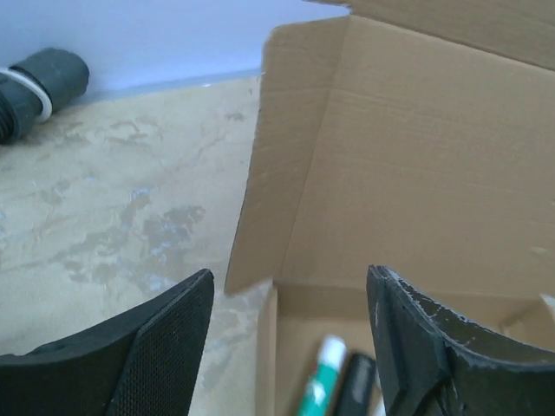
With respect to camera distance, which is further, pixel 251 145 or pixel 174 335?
pixel 251 145

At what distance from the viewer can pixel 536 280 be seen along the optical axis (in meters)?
0.293

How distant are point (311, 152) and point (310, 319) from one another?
17.1 centimetres

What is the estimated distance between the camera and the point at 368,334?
332 millimetres

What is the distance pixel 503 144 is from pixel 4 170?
0.420 meters

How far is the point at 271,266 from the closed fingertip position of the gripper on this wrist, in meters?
0.131

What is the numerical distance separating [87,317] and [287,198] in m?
0.189

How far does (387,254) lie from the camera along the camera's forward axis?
276 millimetres

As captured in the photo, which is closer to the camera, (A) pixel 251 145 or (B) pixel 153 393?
(B) pixel 153 393

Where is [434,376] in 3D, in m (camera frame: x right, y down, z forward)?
(0.033, 0.035, 0.075)

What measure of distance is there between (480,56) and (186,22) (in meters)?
0.386

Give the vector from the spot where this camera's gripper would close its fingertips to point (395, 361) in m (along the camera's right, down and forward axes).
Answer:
(0.028, 0.021, -0.039)

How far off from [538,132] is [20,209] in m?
0.413

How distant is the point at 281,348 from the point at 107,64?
383 mm

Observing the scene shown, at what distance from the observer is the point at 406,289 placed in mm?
113

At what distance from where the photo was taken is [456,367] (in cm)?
6.4

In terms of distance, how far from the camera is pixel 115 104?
1.478 ft

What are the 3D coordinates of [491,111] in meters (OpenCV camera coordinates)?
(0.130, -0.059, 0.215)

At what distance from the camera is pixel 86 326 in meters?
0.298

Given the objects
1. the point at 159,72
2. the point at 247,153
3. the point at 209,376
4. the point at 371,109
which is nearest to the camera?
the point at 371,109

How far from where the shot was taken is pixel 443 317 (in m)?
0.090

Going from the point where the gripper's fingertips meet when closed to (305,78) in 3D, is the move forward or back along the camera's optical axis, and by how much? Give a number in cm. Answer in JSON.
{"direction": "forward", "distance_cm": 4.3}

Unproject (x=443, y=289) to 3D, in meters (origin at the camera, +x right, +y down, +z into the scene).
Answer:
(0.139, 0.068, 0.299)

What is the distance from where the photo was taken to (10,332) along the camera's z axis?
0.287m

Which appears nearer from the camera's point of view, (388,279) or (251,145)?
(388,279)

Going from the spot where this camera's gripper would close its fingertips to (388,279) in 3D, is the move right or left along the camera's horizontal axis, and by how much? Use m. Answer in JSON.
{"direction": "right", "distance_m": 0.031}

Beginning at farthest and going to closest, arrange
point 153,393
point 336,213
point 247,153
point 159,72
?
point 159,72 > point 247,153 > point 336,213 > point 153,393
